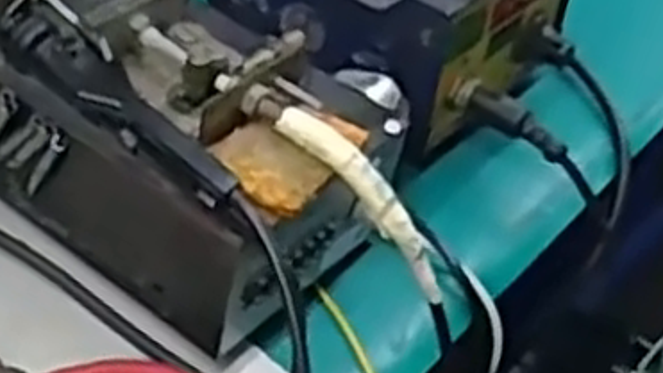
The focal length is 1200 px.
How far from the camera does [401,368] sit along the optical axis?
0.501 m

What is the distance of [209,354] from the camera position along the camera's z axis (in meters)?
0.459

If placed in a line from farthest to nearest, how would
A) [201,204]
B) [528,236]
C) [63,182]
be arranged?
[528,236] → [63,182] → [201,204]

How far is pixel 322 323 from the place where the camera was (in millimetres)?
507

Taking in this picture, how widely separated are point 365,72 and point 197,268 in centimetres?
13.4

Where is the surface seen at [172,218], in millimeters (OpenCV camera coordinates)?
(-59, 12, 443)

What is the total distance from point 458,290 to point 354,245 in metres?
0.049

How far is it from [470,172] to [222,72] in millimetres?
159

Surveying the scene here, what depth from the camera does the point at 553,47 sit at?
0.598 m

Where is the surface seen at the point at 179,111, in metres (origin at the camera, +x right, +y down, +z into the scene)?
(-0.061, -0.030, 0.477)

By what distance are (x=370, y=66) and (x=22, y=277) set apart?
0.176m

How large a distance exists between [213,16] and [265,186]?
12.8cm

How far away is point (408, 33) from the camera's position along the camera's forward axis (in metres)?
0.530

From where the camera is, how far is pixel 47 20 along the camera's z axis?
1.455 feet

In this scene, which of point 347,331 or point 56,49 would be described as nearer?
point 56,49

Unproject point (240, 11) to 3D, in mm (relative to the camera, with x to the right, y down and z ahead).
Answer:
(-45, -86, 589)

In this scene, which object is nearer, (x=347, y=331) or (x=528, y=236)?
(x=347, y=331)

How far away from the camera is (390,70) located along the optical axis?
528mm

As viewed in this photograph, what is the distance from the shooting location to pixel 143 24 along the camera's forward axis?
1.588ft

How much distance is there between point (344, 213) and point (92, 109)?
0.389 feet

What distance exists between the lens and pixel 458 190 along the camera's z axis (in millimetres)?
577

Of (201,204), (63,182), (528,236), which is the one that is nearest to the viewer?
(201,204)
